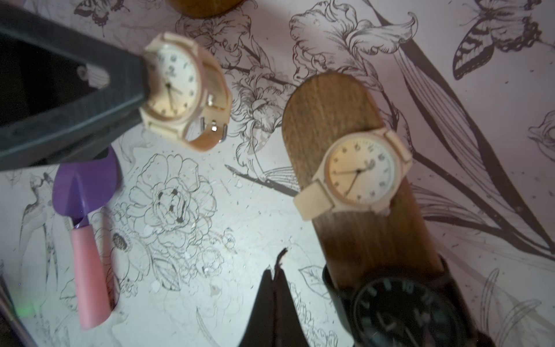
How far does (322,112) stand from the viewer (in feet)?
0.323

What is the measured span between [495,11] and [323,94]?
0.178 m

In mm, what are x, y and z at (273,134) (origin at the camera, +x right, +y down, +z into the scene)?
(1, -33, 191)

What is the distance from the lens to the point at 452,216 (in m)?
0.155

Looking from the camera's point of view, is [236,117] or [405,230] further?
[236,117]

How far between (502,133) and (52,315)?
1.676 ft

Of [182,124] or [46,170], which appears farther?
[46,170]

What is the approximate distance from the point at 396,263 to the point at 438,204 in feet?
0.348

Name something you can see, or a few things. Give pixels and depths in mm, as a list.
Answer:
- pink handle [91,272]: 210 mm
- black watch [405,312]: 82 mm
- held watch [172,86]: 82 mm
- stand [324,105]: 98 mm

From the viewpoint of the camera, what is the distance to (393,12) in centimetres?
16.9

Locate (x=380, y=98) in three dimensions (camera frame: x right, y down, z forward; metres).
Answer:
(0.094, -0.058, 0.170)

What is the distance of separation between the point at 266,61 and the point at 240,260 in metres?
0.187

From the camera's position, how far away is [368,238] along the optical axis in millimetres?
91

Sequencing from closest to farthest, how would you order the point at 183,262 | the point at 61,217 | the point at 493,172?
the point at 493,172 < the point at 183,262 < the point at 61,217

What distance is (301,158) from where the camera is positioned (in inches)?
4.11

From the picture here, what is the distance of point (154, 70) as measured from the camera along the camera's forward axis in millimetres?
81

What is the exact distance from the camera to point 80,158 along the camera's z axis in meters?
0.109

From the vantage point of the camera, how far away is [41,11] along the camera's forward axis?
27.4cm
